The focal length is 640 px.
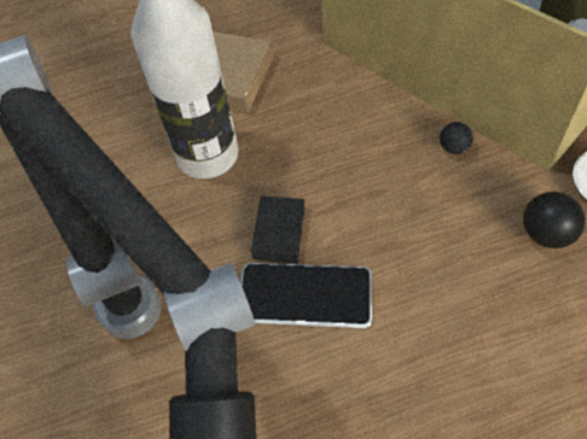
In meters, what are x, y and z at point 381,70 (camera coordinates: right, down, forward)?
(0.127, -0.218, 0.924)

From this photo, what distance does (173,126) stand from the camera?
769 mm

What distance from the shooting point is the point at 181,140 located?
79.0 centimetres

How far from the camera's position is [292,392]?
706 mm

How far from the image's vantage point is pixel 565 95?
72.2 cm

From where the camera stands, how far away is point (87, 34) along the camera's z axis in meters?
1.025

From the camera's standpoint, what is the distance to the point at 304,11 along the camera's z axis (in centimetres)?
101.8

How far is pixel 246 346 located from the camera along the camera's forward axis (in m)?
0.736

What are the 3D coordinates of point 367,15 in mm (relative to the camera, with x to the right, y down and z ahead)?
(101, -279, 858)

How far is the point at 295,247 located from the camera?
771 mm

